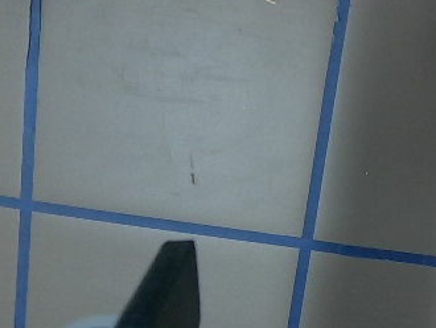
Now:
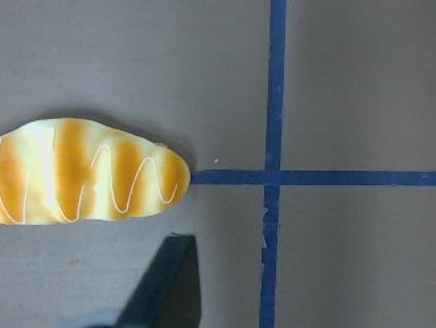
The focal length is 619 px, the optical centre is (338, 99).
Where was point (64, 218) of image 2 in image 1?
out of view
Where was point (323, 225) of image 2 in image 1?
[386, 10]
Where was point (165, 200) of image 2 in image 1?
out of view
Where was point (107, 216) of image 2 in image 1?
out of view
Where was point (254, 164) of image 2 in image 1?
out of view
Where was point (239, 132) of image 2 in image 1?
out of view
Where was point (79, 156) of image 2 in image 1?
out of view
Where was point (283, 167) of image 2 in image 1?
out of view
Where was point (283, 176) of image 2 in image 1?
out of view
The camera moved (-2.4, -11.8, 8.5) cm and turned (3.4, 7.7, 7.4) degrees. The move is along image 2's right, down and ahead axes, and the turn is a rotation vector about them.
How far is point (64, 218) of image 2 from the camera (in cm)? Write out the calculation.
Same point in image 1: out of view, so can't triangulate
Depth by eye: about 33.2 cm
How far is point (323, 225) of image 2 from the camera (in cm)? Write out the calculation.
Same point in image 1: (386, 10)
Lens distortion: small
With the camera's turn undone = (386, 10) rotated by (-3.4, -7.7, -7.4) degrees = (293, 47)
Shift in y = 47 - 225 = -178 px
Pixels from centre = 47 - 99 = -52 px
Depth = (focal length * move down - pixels from centre * move ahead) / shift = (619 * (-11.8) - (-52) * 8.5) / (-178) = (-7304.2 - (-442)) / (-178) = -6862.2 / (-178) = 38.6 cm
